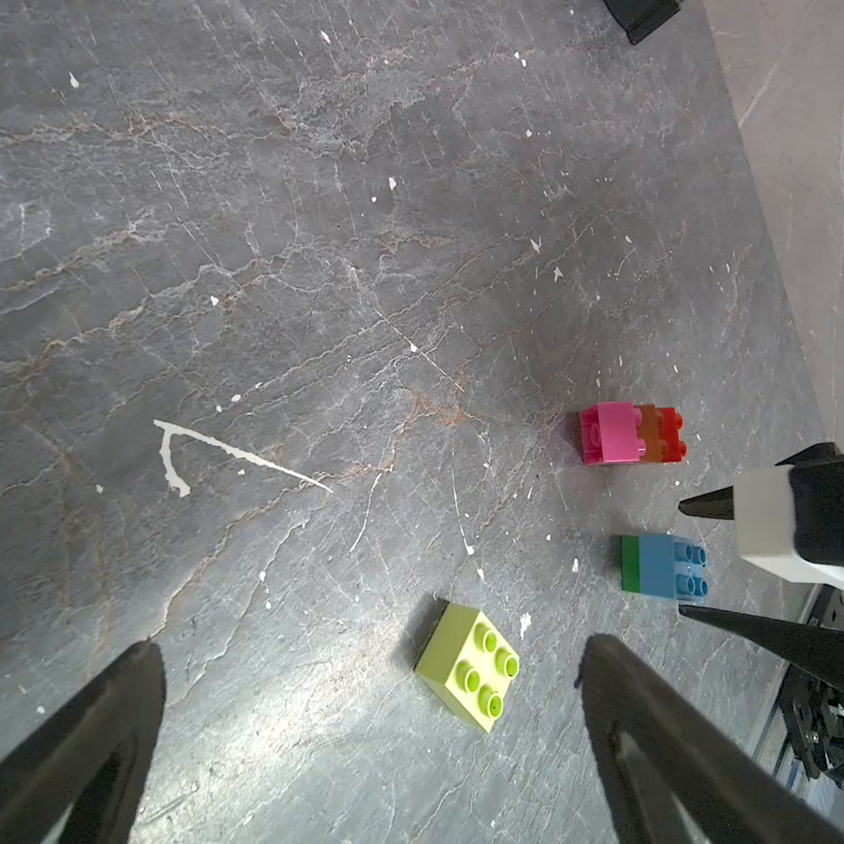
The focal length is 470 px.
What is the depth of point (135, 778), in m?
0.084
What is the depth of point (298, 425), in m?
0.183
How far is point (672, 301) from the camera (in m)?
0.398
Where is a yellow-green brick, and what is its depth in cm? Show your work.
Location: (471, 663)
Edge pixels: (429, 642), (509, 685)
Size in the image = √((509 - 429)² + (685 - 642)²) = 91 px
Real size ≈ 3.7 cm
Depth = focal length × real size / size in the image = 470 × 3.7 / 91 = 19.1 cm
